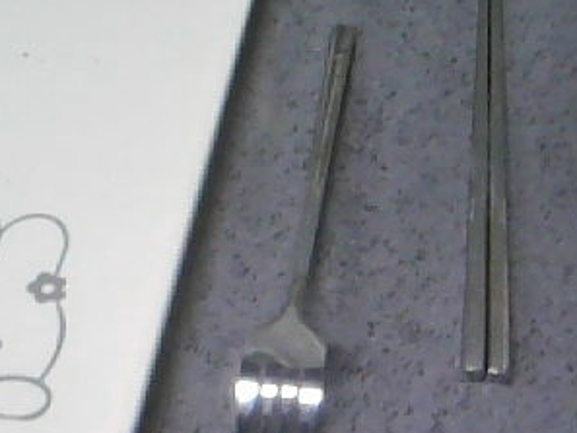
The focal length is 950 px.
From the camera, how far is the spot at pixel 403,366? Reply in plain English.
Maybe 28.2cm.
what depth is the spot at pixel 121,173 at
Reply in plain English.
Around 32.9cm.
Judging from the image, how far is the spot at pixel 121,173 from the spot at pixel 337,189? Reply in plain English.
roughly 7.3cm
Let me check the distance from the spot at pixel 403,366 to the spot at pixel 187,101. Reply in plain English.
Approximately 12.8cm.
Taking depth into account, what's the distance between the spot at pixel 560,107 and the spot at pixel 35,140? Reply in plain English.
Approximately 18.4cm.
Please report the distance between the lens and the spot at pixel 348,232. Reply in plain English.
Close to 31.2cm.
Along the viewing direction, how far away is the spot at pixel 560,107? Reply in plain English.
About 34.0cm from the camera.
